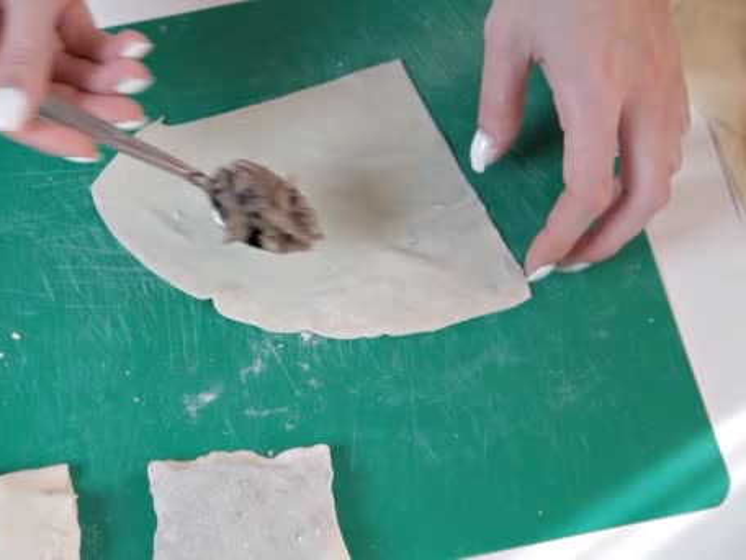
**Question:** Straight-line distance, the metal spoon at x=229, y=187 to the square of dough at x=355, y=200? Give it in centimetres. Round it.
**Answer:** 6

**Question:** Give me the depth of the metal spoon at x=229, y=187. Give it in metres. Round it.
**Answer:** 0.57

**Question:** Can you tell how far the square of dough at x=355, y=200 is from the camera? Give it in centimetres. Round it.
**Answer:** 61

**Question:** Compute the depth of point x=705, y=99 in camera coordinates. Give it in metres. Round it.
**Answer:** 0.62

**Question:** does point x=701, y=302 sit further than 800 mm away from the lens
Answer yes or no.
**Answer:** No.

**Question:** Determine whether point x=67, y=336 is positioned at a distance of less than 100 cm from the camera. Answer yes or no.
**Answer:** Yes.

